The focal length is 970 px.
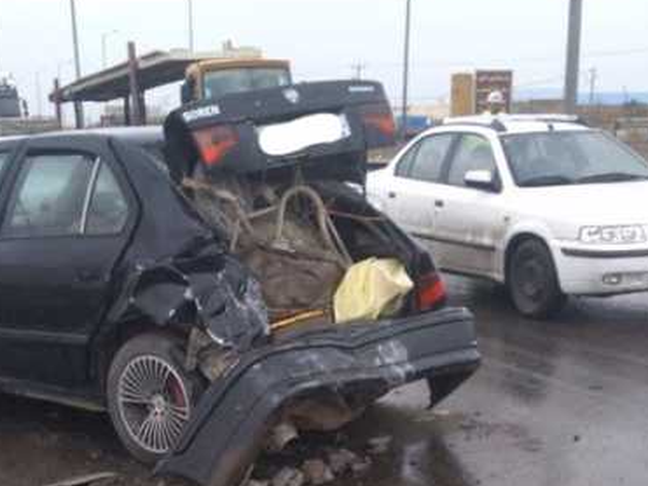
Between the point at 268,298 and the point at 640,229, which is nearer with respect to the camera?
the point at 268,298

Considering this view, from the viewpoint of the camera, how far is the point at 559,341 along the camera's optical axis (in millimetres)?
7309

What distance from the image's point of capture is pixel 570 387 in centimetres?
610

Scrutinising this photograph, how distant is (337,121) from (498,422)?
1884 mm

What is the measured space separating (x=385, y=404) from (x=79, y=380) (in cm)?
186

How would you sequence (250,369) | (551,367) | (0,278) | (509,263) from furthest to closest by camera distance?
(509,263) > (551,367) > (0,278) > (250,369)

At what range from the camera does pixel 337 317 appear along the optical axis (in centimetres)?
493

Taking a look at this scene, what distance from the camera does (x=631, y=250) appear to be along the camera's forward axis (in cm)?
739

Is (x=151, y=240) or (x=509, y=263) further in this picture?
(x=509, y=263)

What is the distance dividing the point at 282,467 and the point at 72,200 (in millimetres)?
1739

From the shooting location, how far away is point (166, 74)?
23557mm

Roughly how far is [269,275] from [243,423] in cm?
105

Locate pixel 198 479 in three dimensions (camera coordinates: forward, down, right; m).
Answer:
(4.28, 1.05, -0.56)

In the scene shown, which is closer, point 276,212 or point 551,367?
point 276,212

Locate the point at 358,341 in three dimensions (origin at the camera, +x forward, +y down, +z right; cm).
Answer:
(448, 45, 16)

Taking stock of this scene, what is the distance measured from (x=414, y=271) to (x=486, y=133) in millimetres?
3976

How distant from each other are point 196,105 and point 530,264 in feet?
13.0

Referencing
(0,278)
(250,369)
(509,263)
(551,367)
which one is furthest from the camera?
(509,263)

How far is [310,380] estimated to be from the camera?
420 cm

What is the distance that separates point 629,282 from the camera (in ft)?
24.5

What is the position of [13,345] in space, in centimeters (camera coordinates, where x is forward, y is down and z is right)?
(510, 55, -166)

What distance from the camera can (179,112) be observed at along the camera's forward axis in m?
4.90

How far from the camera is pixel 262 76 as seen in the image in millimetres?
18864
